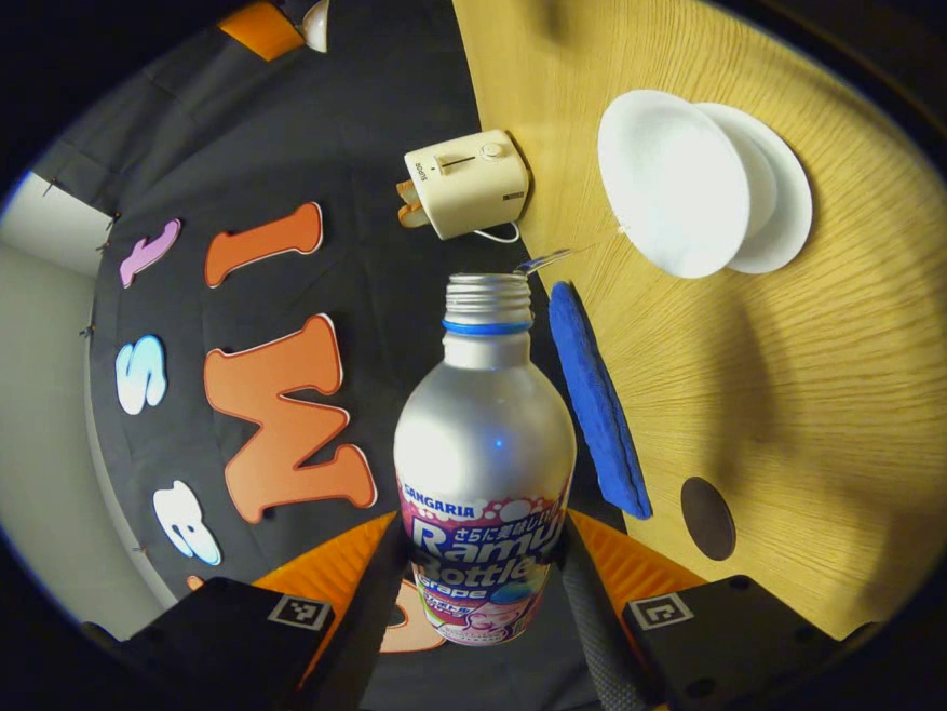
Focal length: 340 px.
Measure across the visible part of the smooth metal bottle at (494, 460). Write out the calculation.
Actual size ≈ 5.4 cm
Endpoints: (395, 460), (573, 460)
Apparent size = 573 - 395 = 178 px
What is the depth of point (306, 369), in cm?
49.9
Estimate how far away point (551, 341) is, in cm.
53.4
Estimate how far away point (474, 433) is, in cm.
9.1
